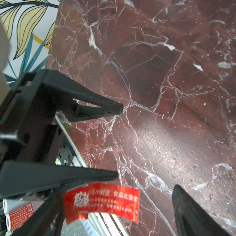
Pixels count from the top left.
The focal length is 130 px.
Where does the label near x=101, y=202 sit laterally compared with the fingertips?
Something like 0.013 meters to the left.
